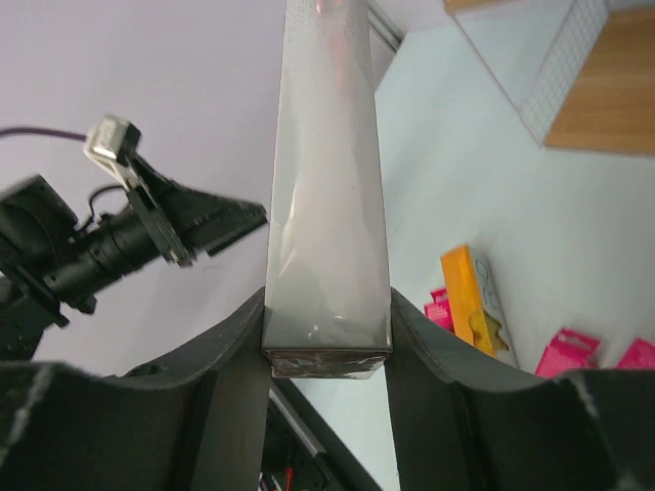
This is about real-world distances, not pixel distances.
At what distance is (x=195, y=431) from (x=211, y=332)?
0.119ft

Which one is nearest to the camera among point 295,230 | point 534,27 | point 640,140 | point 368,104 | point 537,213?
point 295,230

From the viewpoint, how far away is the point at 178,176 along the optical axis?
71.4 cm

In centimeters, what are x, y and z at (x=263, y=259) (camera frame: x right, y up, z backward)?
(-14.6, -2.3, -85.5)

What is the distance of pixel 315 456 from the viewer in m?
0.57

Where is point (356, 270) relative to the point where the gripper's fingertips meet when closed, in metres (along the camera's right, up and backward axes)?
(0.009, 0.010, 0.022)

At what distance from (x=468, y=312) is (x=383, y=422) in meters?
0.20

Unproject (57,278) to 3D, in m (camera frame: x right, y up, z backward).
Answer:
(-0.246, -0.027, -0.355)

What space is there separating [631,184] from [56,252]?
0.56m

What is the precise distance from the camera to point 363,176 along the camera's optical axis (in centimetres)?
14.3

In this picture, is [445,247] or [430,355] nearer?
[430,355]

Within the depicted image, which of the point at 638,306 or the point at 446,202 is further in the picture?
the point at 446,202

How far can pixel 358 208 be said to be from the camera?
13.8cm

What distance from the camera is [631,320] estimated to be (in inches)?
14.60

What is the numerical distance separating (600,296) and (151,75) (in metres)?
0.70

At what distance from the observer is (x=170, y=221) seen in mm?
350

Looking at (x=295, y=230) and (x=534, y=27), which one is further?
(x=534, y=27)

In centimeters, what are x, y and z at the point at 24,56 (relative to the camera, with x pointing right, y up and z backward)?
(-43.2, 26.9, -55.5)

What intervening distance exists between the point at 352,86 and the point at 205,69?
61.9cm

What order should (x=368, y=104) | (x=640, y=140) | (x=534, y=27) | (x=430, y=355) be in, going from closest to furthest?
(x=430, y=355) → (x=368, y=104) → (x=640, y=140) → (x=534, y=27)

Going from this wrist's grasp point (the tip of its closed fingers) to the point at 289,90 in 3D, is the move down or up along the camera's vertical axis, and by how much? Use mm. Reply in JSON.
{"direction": "up", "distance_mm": 81}

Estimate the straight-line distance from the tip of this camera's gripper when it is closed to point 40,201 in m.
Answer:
0.32

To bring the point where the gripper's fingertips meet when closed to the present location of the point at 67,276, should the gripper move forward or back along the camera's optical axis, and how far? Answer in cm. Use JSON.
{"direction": "forward", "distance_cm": 20.7}

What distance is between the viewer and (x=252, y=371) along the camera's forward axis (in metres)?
0.10

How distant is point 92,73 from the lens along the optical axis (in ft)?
1.97

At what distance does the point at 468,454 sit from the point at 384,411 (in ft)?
1.66

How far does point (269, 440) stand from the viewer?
597 mm
